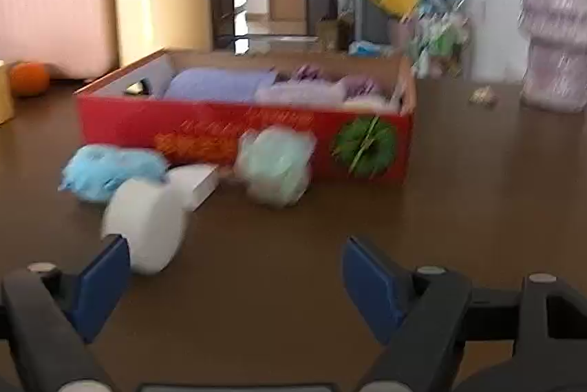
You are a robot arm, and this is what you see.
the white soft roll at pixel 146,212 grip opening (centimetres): 5.4
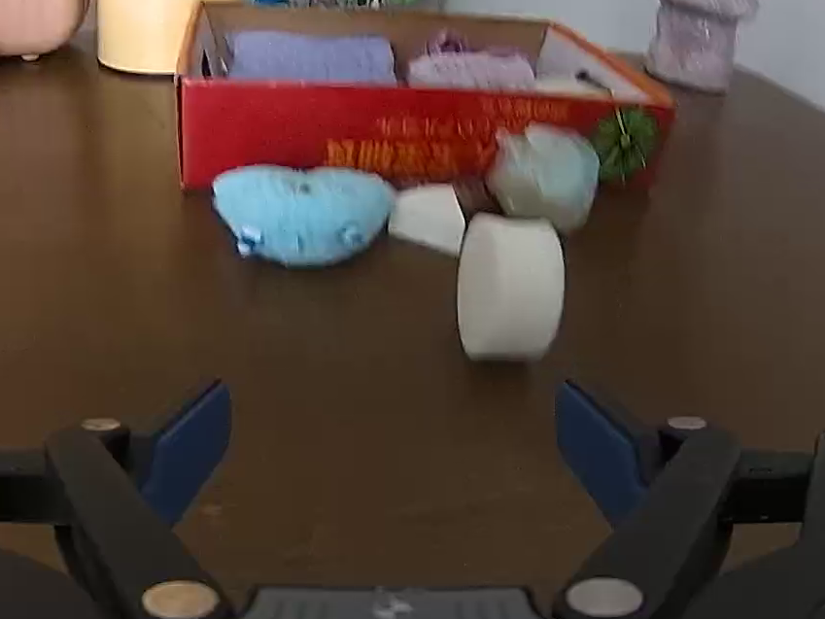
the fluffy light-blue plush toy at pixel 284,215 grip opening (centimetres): 4.7
